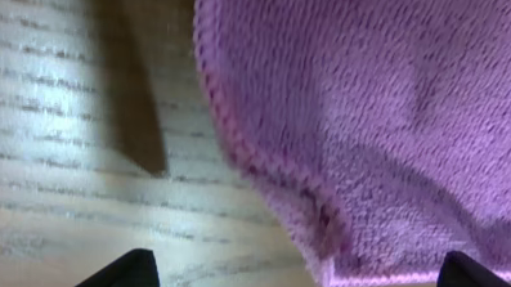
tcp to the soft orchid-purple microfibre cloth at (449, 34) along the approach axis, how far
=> 42 millimeters
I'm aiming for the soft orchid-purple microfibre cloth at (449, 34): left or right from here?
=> Right
